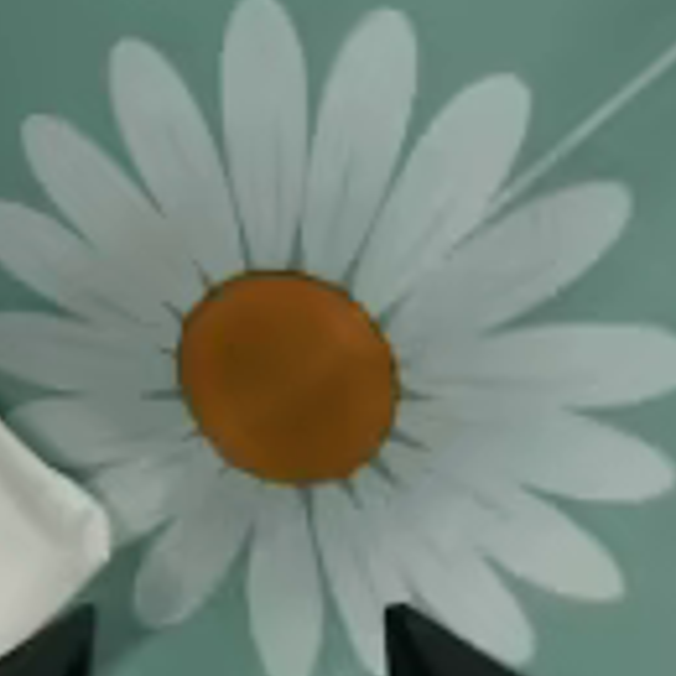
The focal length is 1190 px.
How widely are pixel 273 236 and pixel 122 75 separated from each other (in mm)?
38

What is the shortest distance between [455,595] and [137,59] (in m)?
0.11

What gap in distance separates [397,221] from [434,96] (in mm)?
21

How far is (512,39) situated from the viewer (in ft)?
0.61

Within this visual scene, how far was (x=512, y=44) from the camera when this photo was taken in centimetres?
18.6

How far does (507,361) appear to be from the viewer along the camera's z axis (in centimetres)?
20.2

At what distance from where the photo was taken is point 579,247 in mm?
193

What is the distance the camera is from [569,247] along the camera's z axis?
193 millimetres

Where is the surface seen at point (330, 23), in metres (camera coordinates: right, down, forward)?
(-0.001, -0.050, 0.193)

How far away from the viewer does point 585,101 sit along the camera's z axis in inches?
7.30

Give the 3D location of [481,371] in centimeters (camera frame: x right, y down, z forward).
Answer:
(2.4, 0.6, 20.4)

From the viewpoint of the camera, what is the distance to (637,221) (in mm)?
189

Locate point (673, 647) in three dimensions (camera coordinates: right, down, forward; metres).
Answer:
(0.058, 0.054, 0.210)

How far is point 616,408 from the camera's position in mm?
199

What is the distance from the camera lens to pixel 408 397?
21.0 cm

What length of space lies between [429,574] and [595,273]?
6.5 centimetres

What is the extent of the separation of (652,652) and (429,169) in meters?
0.09

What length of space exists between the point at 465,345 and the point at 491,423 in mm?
15
